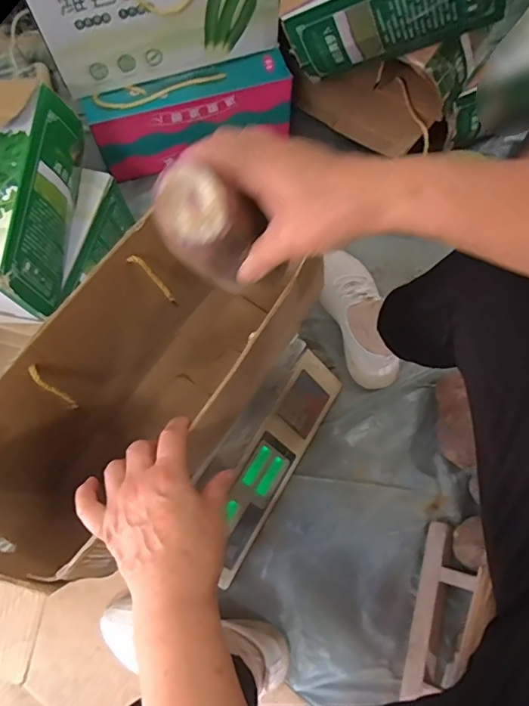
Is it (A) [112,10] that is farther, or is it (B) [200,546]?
(A) [112,10]

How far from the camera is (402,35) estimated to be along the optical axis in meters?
0.665

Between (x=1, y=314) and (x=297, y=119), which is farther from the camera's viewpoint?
(x=297, y=119)

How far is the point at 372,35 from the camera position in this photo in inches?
26.11

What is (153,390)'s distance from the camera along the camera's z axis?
634 millimetres

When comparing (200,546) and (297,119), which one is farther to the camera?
(297,119)

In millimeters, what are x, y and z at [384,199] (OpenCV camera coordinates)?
(68, -87, 277)

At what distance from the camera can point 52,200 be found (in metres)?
0.595

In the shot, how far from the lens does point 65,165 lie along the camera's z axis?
24.28 inches

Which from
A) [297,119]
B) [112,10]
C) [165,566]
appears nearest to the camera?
[165,566]

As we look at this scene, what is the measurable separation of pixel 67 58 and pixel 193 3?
0.663ft

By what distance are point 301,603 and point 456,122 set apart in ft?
2.653

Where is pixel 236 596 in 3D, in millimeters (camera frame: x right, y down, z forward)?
(-39, 332, 666)

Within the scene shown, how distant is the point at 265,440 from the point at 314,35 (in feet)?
1.830

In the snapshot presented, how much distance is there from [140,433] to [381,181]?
0.448 metres

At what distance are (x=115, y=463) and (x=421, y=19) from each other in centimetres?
67.2

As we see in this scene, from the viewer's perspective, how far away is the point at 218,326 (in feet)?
2.232

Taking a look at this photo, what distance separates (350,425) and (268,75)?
589 millimetres

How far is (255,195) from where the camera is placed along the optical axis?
0.302 meters

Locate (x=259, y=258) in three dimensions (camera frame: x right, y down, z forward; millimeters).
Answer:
(-3, -65, 332)

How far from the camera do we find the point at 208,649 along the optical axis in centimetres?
27.5

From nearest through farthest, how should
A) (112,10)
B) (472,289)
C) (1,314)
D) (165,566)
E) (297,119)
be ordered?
(165,566) < (472,289) < (1,314) < (112,10) < (297,119)

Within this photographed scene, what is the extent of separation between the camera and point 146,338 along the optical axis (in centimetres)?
63.5
